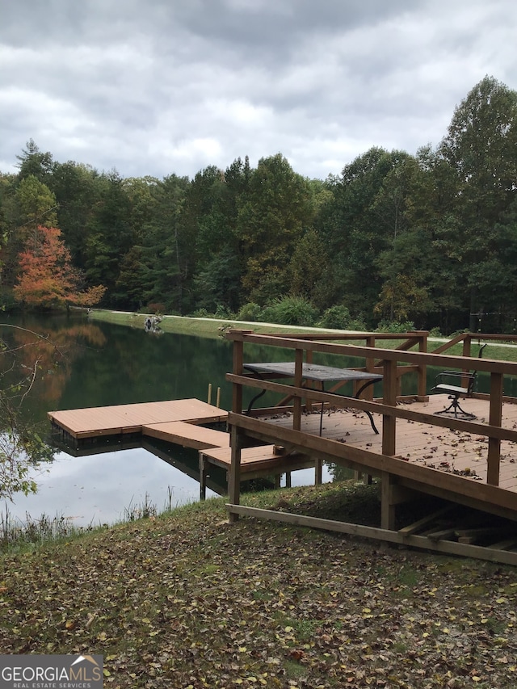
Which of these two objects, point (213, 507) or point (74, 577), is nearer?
point (74, 577)

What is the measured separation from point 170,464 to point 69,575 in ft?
22.9

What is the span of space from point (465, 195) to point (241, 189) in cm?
2302

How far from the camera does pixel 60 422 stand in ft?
48.4

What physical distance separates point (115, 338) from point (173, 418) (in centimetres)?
2156

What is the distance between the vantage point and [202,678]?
11.1ft

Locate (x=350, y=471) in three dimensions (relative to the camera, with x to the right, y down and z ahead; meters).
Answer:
(1.80, 2.46, 11.36)

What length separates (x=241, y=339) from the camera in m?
6.52

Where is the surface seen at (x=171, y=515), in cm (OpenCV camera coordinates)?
(-130, 256, 877)

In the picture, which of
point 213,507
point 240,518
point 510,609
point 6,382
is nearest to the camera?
point 510,609

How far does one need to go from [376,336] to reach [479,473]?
255cm

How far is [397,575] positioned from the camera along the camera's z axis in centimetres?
447

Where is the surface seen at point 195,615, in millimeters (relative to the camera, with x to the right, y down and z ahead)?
(-455, 1947, 4199)

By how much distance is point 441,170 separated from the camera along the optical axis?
30.3m

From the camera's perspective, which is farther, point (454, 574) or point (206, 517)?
point (206, 517)

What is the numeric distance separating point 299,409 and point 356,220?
33154 mm

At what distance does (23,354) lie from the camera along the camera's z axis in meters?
27.7

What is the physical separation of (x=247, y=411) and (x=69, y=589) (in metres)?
2.63

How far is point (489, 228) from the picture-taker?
92.9 ft

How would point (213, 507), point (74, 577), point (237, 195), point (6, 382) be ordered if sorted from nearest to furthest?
1. point (74, 577)
2. point (213, 507)
3. point (6, 382)
4. point (237, 195)

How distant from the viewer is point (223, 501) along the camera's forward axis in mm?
9227

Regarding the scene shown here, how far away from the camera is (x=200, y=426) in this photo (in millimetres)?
15328

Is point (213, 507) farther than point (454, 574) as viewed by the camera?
Yes
